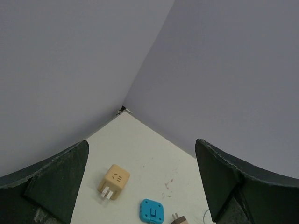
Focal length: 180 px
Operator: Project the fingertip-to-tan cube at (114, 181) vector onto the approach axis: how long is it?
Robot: ~9.1 centimeters.
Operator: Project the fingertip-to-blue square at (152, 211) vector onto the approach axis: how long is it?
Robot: ~4.2 centimeters.
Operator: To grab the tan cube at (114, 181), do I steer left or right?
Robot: Left.
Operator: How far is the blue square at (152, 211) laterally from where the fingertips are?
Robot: 1.0 centimeters right.
